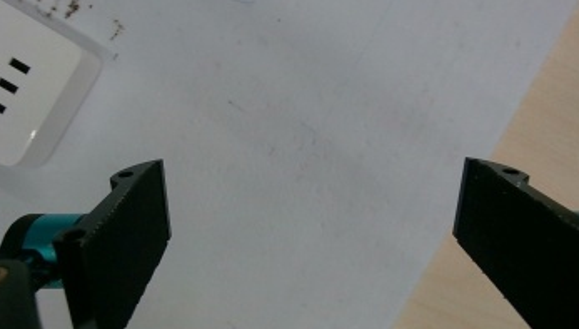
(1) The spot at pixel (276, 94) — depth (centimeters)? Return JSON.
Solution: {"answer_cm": 25.6}
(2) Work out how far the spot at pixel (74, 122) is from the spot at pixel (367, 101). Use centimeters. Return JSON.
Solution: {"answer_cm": 20.6}
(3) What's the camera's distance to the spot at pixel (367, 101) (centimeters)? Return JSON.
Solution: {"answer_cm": 26.3}
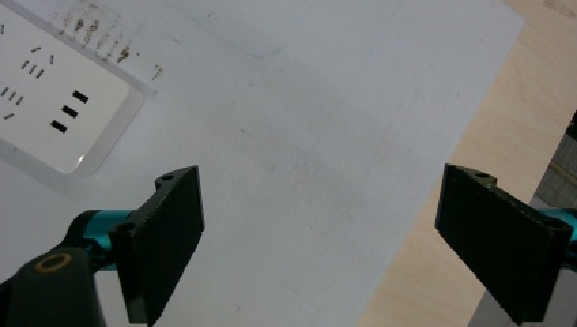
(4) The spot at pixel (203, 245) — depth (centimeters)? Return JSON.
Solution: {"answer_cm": 26.2}
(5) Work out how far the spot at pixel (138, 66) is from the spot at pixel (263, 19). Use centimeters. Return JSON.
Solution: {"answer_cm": 12.2}
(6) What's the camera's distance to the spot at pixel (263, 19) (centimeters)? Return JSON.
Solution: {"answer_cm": 27.9}
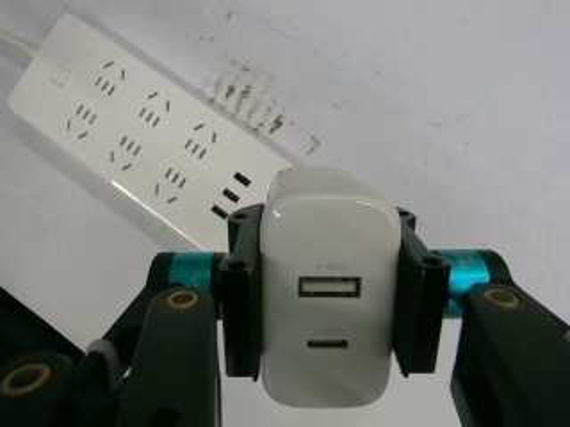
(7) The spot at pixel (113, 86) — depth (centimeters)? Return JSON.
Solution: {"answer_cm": 27.9}
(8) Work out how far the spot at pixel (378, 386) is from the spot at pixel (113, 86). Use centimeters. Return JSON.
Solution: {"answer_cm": 27.3}
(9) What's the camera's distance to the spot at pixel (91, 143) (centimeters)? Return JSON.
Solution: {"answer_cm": 28.0}
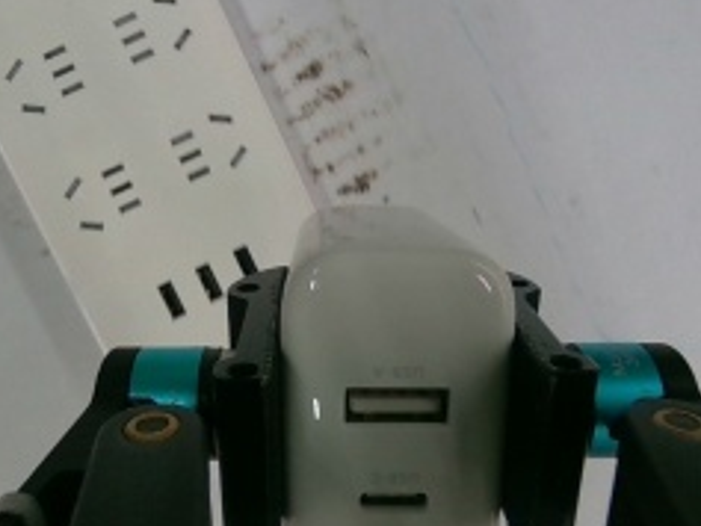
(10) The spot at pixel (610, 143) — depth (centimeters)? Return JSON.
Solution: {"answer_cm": 25.7}
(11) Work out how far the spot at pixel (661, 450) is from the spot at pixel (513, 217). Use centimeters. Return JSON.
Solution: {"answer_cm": 19.2}
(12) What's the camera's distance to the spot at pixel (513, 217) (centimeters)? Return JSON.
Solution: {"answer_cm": 25.5}
